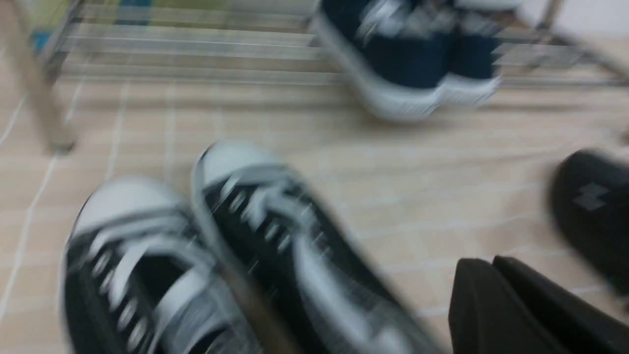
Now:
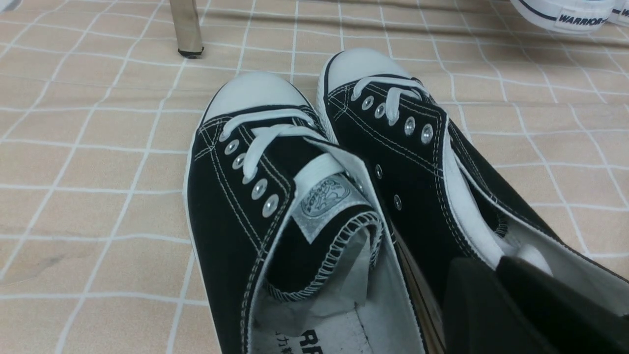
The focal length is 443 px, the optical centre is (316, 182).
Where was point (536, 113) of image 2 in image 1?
[397, 180]
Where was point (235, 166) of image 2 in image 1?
[101, 291]
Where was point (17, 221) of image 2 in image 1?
out of view
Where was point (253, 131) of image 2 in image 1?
[120, 250]
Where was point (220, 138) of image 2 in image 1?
[88, 257]
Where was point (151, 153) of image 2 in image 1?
[18, 267]
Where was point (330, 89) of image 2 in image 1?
[202, 188]
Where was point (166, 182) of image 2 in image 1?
[36, 298]
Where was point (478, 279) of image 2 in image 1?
on the gripper
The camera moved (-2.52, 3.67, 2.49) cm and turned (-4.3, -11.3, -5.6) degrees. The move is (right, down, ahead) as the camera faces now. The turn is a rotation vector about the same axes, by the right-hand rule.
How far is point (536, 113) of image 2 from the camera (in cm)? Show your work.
Match in image 1: (397, 180)
Lens distortion: small
With the camera's turn undone = (397, 180) rotated by (4.3, 11.3, 5.6) degrees = (494, 158)
Disparity in y = 158 − 113 = 45 px
Pixels from centre = 158 − 182 = -24 px
Depth = (focal length × move down − pixels from centre × move ahead) / disparity = (443 × 3.67 − (-24) × 2.49) / 45 = (1625.81 − (-59.76)) / 45 = 1685.57 / 45 = 37.5 cm
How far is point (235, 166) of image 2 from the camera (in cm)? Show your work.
Match in image 1: (101, 291)
Lens distortion: small
With the camera's turn undone = (101, 291) rotated by (4.3, 11.3, 5.6) degrees = (196, 234)
Disparity in y = 234 − 166 = 68 px
Pixels from centre = 234 − 182 = 52 px
Depth = (focal length × move down − pixels from centre × move ahead) / disparity = (443 × 3.67 − 52 × 2.49) / 68 = (1625.81 − 129.48) / 68 = 1496.33 / 68 = 22.0 cm
